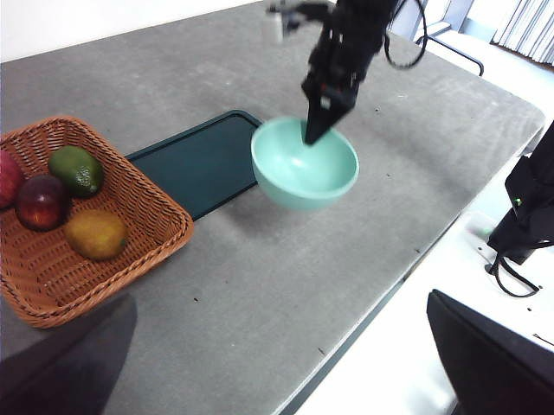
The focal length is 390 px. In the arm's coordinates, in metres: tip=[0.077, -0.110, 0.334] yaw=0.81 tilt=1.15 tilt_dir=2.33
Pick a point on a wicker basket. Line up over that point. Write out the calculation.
Wicker basket: pixel (131, 269)
Going straight down, the gripper lands: below the picture
Gap right in the picture ≈ -0.136 m
Gap up in the picture ≈ 0.182 m
Picture right, in the arm's axes = (cos(yaw), sin(yaw)) = (cos(0.81), sin(0.81)) = (0.689, 0.724)
Picture up, in the arm's axes = (-sin(yaw), cos(yaw)) = (-0.724, 0.689)
Move = gap right × picture right + gap up × picture up = -0.136 × (0.689, 0.724) + 0.182 × (-0.724, 0.689) = (-0.225, 0.027) m
Goal = tip + move = (0.077, -0.110) + (-0.225, 0.027) = (-0.148, -0.083) m
Length of the move = √((-0.225)² + 0.027²) = 0.227 m
Lined up before moving (within 0.02 m)? 0.227 ≥ 0.02, so no
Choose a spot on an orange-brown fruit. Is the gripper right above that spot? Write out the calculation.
Orange-brown fruit: pixel (96, 234)
Going straight down, the gripper lands: below the picture
Gap right in the picture ≈ -0.187 m
Gap up in the picture ≈ 0.229 m
Picture right, in the arm's axes = (cos(yaw), sin(yaw)) = (cos(0.81), sin(0.81)) = (0.689, 0.724)
Picture up, in the arm's axes = (-sin(yaw), cos(yaw)) = (-0.724, 0.689)
Move = gap right × picture right + gap up × picture up = -0.187 × (0.689, 0.724) + 0.229 × (-0.724, 0.689) = (-0.295, 0.022) m
Goal = tip + move = (0.077, -0.110) + (-0.295, 0.022) = (-0.218, -0.088) m
Length of the move = √((-0.295)² + 0.022²) = 0.296 m
Lined up (within 0.02 m)? 0.296 ≥ 0.02, so no
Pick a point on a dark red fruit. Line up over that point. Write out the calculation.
Dark red fruit: pixel (41, 201)
Going straight down, the gripper lands: below the picture
Gap right in the picture ≈ -0.258 m
Gap up in the picture ≈ 0.265 m
Picture right, in the arm's axes = (cos(yaw), sin(yaw)) = (cos(0.81), sin(0.81)) = (0.689, 0.724)
Picture up, in the arm's axes = (-sin(yaw), cos(yaw)) = (-0.724, 0.689)
Move = gap right × picture right + gap up × picture up = -0.258 × (0.689, 0.724) + 0.265 × (-0.724, 0.689) = (-0.370, -0.004) m
Goal = tip + move = (0.077, -0.110) + (-0.370, -0.004) = (-0.293, -0.114) m
Length of the move = √((-0.370)² + (-0.004)²) = 0.370 m
Lined up before moving (within 0.02 m)? 0.370 ≥ 0.02, so no
